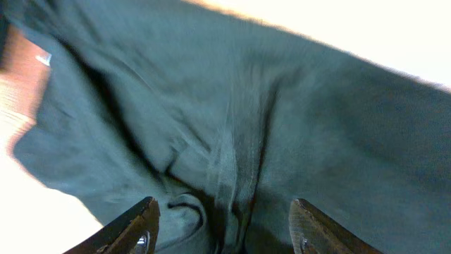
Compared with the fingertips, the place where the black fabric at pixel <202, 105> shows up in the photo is higher.
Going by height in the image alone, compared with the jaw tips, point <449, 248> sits lower.
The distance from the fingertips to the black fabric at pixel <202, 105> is 10.9 centimetres.
